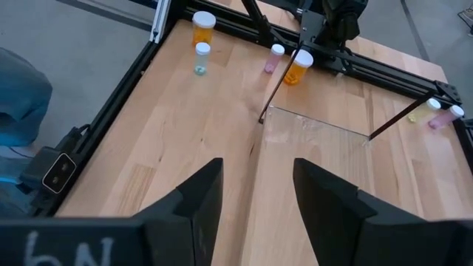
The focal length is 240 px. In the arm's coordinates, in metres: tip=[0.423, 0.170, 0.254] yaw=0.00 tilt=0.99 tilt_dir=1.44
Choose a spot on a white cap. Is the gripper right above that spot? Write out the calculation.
White cap: pixel (204, 19)
Going straight down, the gripper lands at: (205, 257)
Offset right in the image ≈ -0.043 m
Offset up in the image ≈ 0.410 m
Image right, in the arm's axes = (cos(yaw), sin(yaw)) = (cos(0.00), sin(0.00)) = (1.000, 0.000)
Image up, in the arm's axes = (-sin(yaw), cos(yaw)) = (0.000, 1.000)
Move = offset right × image right + offset up × image up = -0.043 × (1.000, 0.000) + 0.410 × (0.000, 1.000) = (-0.043, 0.410) m
Goal = tip + move = (0.423, 0.170) + (-0.043, 0.410) = (0.380, 0.580) m
Length of the move = √((-0.043)² + 0.410²) = 0.412 m
Lined up (within 0.02 m)? 0.412 ≥ 0.02, so no
